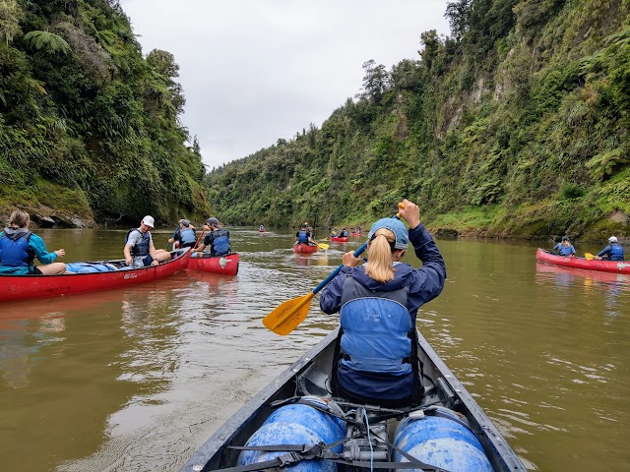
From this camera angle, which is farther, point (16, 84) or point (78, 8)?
point (78, 8)

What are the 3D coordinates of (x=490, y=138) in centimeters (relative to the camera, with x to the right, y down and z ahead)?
(1430, -797, 3644)

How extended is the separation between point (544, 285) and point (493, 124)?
2849cm

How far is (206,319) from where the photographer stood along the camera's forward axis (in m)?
7.09

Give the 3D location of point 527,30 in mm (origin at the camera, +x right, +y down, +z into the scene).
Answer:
(17579, -17008, 37094)

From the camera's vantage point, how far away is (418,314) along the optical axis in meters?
7.62

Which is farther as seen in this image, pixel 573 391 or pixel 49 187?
pixel 49 187

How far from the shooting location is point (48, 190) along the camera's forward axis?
72.6 ft

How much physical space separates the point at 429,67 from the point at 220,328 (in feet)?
174

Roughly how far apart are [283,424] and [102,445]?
1683 millimetres

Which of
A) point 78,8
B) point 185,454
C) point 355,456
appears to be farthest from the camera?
point 78,8

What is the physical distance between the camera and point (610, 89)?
74.0 ft

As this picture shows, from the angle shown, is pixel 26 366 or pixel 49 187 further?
pixel 49 187

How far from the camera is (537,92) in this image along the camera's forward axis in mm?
31797

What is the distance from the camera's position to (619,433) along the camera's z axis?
11.9 ft

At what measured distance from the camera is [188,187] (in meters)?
36.0

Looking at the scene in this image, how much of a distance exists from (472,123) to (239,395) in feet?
137

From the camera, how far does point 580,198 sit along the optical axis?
24141mm

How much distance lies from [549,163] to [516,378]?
87.0ft

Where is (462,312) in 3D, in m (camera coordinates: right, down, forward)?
(2.60, 1.35, 7.91)

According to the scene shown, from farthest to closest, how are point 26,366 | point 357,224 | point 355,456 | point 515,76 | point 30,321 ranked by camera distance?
point 357,224 > point 515,76 > point 30,321 > point 26,366 > point 355,456

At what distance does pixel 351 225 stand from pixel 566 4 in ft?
90.3

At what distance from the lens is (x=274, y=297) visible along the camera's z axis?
9.00 meters
